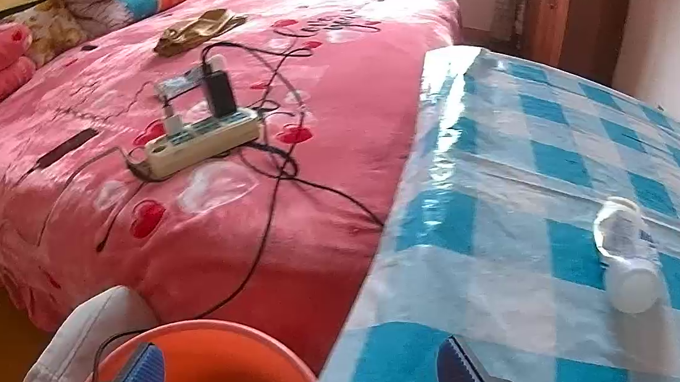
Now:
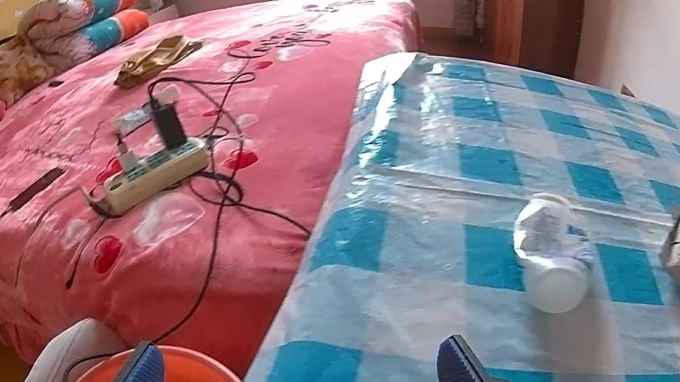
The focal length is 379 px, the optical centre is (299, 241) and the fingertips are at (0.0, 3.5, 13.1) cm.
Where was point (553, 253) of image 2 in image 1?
[631, 255]
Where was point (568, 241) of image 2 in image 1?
[640, 246]
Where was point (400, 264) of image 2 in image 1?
[492, 251]
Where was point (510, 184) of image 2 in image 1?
[581, 186]
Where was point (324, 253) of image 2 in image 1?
[414, 233]
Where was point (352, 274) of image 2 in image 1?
[447, 257]
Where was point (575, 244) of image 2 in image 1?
[645, 250]
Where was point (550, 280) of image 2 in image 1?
[631, 280]
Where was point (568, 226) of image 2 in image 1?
[640, 231]
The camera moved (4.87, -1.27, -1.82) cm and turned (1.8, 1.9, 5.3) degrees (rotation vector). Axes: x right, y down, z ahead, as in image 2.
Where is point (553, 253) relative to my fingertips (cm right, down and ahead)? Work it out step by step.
In image 1: (631, 255)
Lens distortion: too large to triangulate
Estimated depth ≈ 19.9 cm
Right of the camera ≈ 15.9 cm
Down from the camera ≈ 0.8 cm
From the fingertips = (right, down, depth) − fingertips = (15.9, 0.8, 19.9) − (0.0, 3.5, 13.1) = (15.9, -2.7, 6.8) cm
If I closed now, would that point be between the fingertips? no
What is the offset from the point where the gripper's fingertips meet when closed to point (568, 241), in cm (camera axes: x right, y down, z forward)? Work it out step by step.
In image 1: (640, 246)
Lens distortion: too large to triangulate
Estimated depth ≈ 20.8 cm
Right of the camera ≈ 18.1 cm
Down from the camera ≈ 0.0 cm
From the fingertips = (right, down, depth) − fingertips = (18.1, 0.0, 20.8) − (0.0, 3.5, 13.1) = (18.1, -3.5, 7.7) cm
If I closed now, would that point be between the fingertips? no
